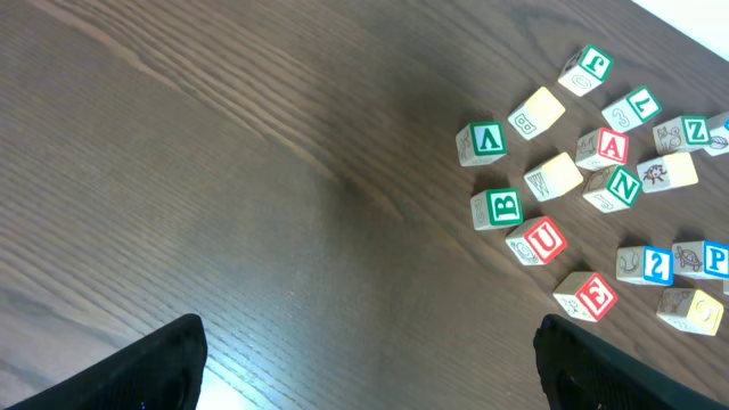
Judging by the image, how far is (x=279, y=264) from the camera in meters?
0.298

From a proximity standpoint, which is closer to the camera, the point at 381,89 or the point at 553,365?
the point at 553,365

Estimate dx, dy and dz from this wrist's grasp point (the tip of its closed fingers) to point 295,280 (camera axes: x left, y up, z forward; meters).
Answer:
(0.057, -0.027, 0.203)

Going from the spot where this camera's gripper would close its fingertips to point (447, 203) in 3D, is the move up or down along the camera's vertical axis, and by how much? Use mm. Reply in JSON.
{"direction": "up", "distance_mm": 36}

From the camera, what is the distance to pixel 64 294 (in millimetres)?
270

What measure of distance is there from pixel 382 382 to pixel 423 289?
8.0cm

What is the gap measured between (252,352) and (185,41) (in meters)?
0.268

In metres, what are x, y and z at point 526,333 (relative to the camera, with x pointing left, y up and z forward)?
(-0.139, -0.111, 0.321)

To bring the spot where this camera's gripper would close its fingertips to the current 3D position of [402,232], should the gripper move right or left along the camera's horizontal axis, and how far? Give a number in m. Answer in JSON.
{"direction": "right", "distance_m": 0.031}

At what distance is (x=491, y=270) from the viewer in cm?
32.6

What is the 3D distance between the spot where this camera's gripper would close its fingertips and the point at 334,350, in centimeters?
21.6

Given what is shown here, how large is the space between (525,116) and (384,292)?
201mm

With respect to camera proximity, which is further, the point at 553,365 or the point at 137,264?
the point at 137,264

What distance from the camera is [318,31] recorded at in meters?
0.341

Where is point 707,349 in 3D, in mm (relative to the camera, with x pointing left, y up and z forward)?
(-321, -135, 346)

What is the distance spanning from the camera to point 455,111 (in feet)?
1.142

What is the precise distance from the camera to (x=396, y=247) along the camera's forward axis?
0.316 meters

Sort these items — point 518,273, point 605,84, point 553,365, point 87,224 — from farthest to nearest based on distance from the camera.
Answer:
point 605,84 → point 518,273 → point 87,224 → point 553,365

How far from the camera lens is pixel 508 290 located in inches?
12.79

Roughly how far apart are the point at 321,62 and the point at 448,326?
0.258 meters

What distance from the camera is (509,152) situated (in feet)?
1.146

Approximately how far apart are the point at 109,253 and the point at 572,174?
15.07 inches

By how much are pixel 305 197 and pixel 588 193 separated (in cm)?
26.2

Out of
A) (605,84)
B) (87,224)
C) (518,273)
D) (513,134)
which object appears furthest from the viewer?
(605,84)

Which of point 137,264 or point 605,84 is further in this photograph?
point 605,84

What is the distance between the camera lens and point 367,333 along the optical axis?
11.81 inches

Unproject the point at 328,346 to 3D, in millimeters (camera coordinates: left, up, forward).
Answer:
(31, -112, 293)
